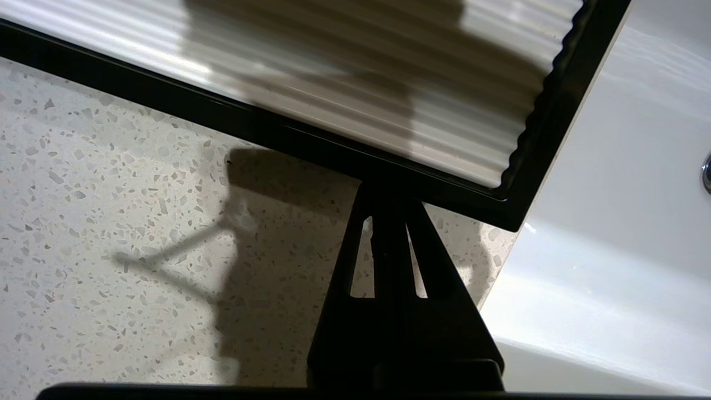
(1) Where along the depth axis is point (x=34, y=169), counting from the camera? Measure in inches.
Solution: approx. 6.5in
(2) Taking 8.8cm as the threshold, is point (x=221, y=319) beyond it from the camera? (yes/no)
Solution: yes
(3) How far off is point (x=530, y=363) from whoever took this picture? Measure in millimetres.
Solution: approx. 327mm
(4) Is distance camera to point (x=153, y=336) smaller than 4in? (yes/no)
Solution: no
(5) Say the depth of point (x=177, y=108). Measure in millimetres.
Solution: approx. 91mm
